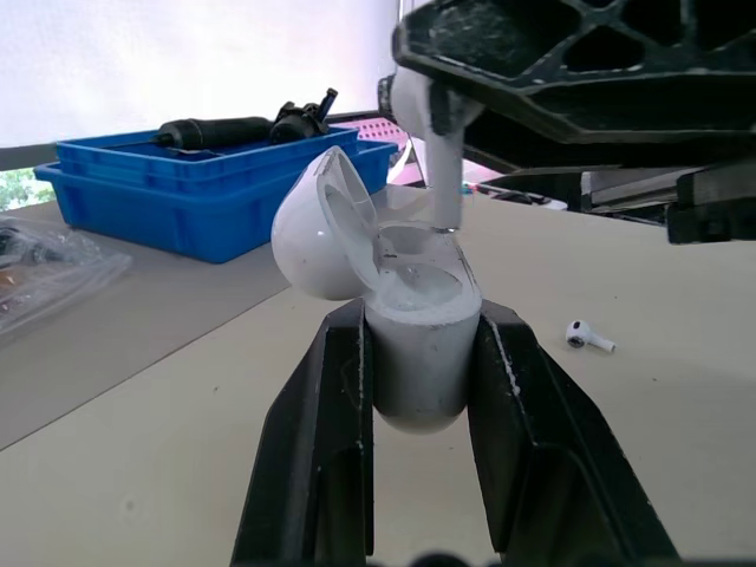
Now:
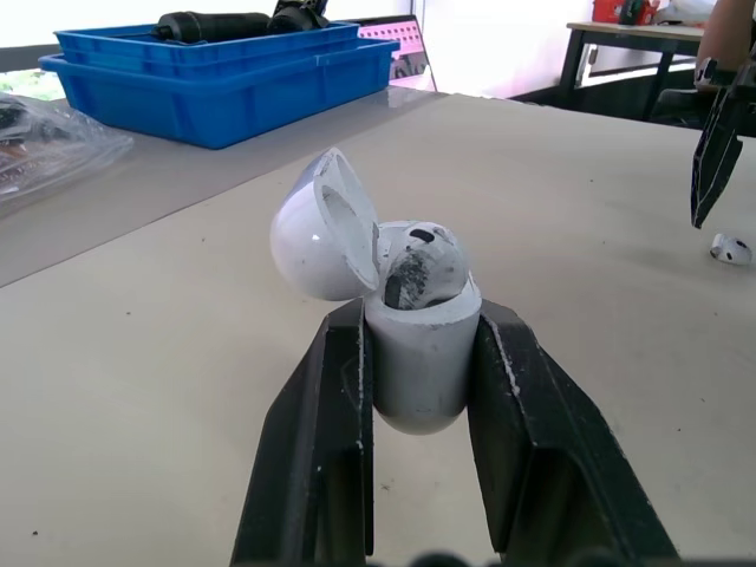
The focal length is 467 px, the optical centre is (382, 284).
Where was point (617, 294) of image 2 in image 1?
[691, 455]
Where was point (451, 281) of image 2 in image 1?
moved
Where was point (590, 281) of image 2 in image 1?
[656, 437]
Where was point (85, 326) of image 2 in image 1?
[76, 533]
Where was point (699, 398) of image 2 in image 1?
out of view
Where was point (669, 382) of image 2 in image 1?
out of view
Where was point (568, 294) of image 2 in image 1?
[638, 458]
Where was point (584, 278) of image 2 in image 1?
[648, 432]
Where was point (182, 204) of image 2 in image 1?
[186, 338]
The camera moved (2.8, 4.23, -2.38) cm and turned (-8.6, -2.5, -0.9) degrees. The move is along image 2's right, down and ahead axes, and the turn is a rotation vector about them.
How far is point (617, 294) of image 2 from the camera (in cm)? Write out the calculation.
Match in image 1: (691, 455)
Lens distortion: small
Corrected for the turn = (691, 455) rotated by (8.6, 2.5, 0.9) degrees = (705, 388)
Shift in y = 388 - 294 = 94 px
Pixels from centre = 388 - 284 = 104 px
Depth = (focal length * move down - pixels from centre * move ahead) / shift = (467 * 4.23 - 104 * (-2.38)) / 94 = (1975.41 - (-247.52)) / 94 = 2222.93 / 94 = 23.6 cm
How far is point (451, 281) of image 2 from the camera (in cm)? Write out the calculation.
Match in image 1: it moved, so can't triangulate
Depth ~ 7.5 cm
